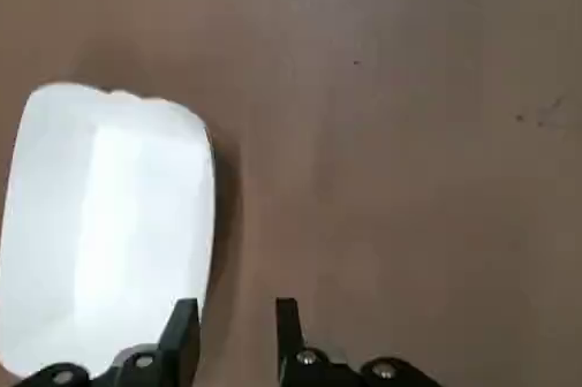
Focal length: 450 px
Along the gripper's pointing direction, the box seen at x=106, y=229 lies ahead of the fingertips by 10 centimeters.
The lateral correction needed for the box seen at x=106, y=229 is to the left.
